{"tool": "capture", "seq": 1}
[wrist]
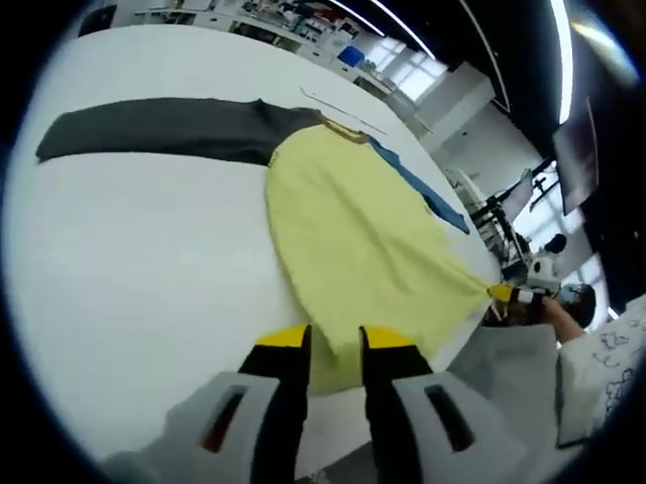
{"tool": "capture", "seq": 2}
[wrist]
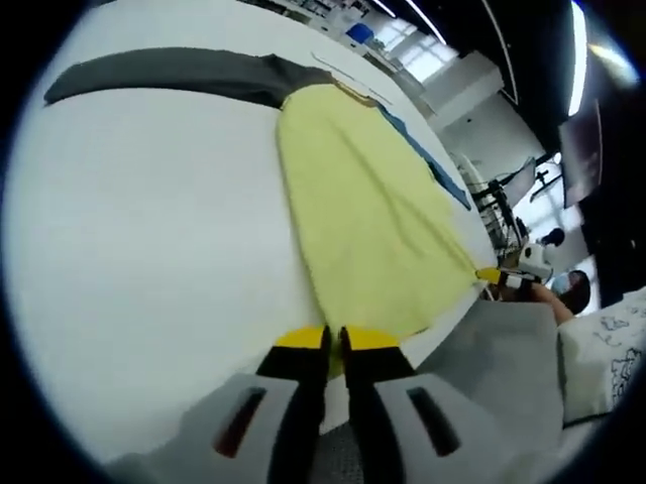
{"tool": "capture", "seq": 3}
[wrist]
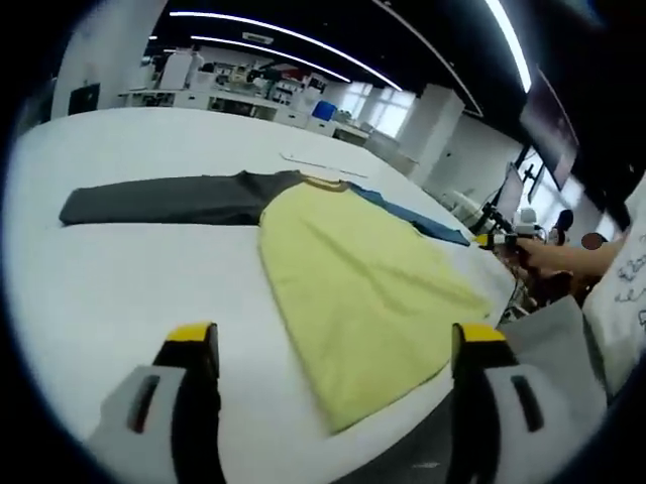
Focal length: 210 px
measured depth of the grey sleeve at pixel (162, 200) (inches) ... 8.5
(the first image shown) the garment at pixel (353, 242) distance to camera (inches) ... 9.0
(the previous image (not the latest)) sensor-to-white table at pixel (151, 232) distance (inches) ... 3.4
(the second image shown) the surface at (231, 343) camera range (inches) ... 3.6
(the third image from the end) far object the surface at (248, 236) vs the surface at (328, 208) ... surface at (328, 208)
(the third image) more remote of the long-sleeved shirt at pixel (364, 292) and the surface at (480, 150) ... surface at (480, 150)
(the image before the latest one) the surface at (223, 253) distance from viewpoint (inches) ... 4.3
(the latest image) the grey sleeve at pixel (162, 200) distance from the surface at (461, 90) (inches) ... 210.4
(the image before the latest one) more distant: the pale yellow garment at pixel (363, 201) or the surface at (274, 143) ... pale yellow garment at pixel (363, 201)
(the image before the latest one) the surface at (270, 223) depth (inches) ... 5.4
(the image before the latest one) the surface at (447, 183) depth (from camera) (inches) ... 19.5
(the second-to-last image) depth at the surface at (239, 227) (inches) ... 4.8
